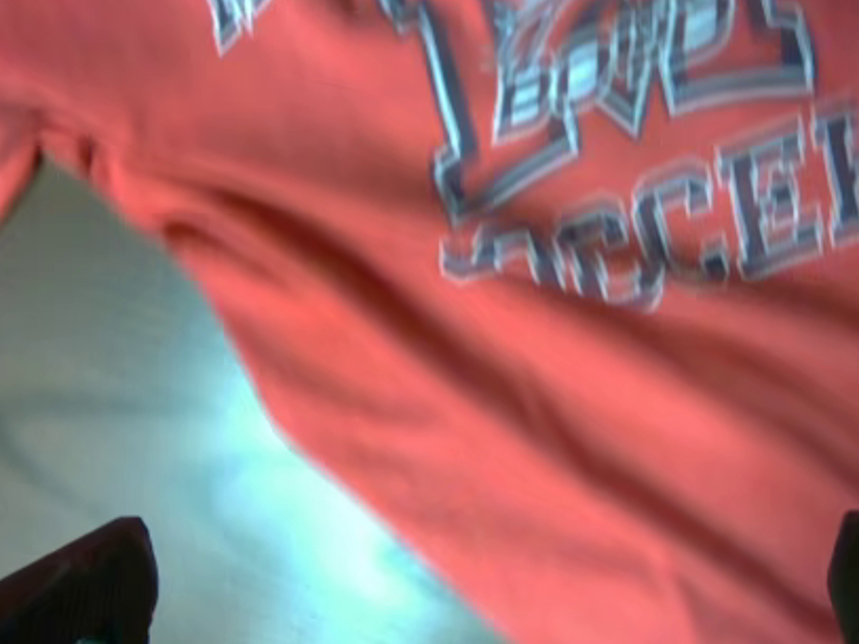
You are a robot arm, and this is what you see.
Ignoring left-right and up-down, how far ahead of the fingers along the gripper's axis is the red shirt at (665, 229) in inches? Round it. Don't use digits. eight inches
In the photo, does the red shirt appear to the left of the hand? no
